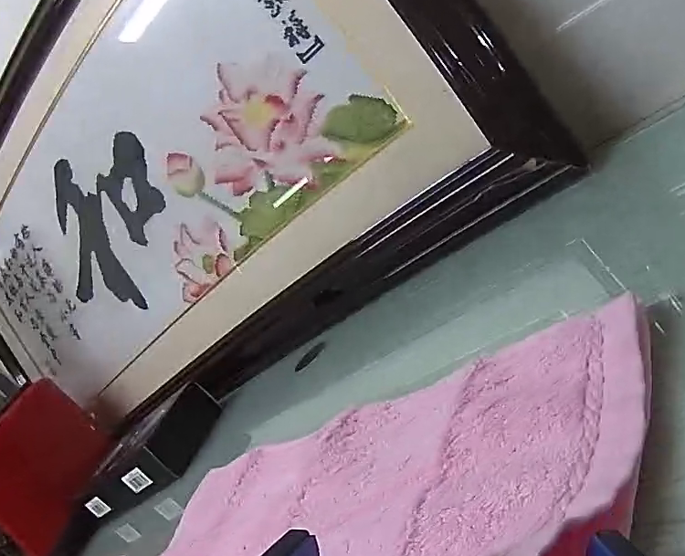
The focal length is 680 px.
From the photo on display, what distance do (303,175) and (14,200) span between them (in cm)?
41.4

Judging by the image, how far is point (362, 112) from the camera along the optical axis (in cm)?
48.1

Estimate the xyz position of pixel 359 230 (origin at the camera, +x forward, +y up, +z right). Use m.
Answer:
(0.519, 0.036, 0.012)

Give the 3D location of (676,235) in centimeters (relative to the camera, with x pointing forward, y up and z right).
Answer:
(29.8, 2.5, 15.7)

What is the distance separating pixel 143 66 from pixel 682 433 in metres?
0.525

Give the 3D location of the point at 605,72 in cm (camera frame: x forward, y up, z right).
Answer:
(44.5, 15.2, 17.9)

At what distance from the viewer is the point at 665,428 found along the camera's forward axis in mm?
205

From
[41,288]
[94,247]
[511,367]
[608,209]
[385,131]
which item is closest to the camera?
[511,367]

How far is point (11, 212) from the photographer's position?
2.454ft

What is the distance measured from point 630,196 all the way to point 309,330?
304mm

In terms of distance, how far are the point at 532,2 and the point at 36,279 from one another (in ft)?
2.058

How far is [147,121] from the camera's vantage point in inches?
23.20

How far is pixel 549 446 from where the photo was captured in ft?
0.708

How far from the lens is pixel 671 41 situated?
1.350 feet

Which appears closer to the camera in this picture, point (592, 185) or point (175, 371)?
point (592, 185)

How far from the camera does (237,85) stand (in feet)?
1.728

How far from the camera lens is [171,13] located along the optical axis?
53.1 centimetres

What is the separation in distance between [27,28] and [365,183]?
40.4 centimetres

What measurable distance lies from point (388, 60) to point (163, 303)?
0.343 meters

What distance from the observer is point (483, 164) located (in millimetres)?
441

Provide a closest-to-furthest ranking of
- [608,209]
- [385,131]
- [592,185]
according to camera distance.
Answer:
[608,209]
[592,185]
[385,131]

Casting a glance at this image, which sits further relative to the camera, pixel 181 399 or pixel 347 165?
pixel 181 399
